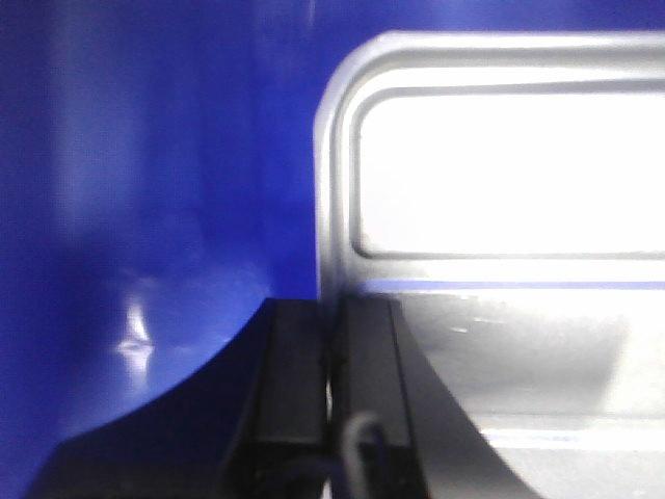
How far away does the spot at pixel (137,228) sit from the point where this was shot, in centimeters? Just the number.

24.8

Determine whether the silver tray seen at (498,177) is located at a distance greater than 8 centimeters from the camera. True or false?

true

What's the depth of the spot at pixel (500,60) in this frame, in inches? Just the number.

4.2

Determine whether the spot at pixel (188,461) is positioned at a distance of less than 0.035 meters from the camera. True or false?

false

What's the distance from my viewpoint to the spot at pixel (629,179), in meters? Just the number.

0.116

